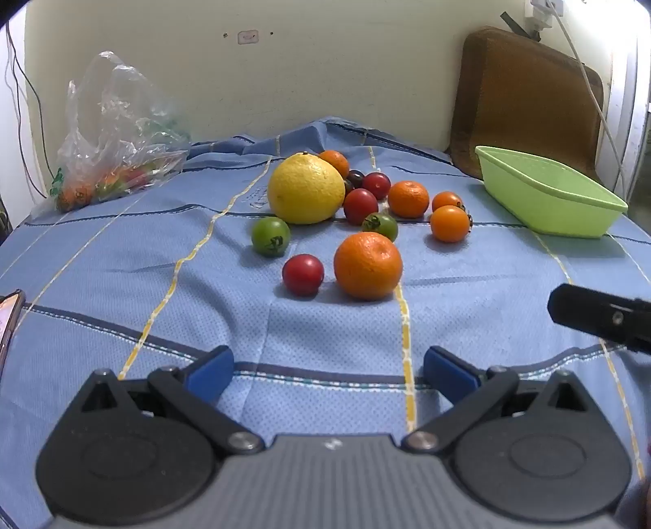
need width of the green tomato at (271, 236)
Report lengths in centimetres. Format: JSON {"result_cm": 2.9}
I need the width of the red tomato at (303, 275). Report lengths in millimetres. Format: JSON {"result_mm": 26}
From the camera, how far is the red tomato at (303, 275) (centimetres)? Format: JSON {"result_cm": 18.3}
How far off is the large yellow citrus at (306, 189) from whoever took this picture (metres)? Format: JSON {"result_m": 0.232}
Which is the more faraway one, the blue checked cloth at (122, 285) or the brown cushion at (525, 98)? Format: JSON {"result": "brown cushion"}
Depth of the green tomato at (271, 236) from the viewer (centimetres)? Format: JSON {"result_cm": 21.1}
